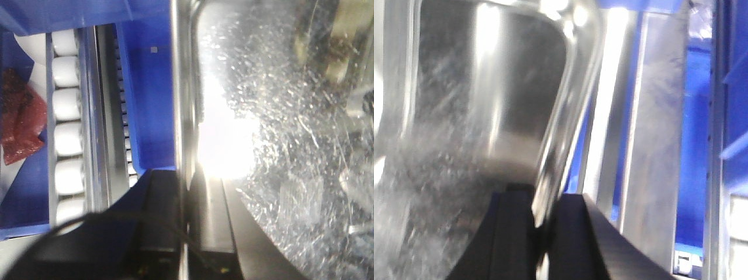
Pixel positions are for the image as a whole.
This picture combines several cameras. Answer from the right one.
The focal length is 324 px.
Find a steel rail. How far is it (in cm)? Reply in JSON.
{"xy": [649, 126], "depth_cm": 25.6}
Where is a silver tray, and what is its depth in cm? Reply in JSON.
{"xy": [453, 113], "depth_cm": 20.2}
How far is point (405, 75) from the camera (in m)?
0.209
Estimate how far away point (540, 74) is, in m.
0.196
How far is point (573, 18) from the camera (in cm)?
19.6
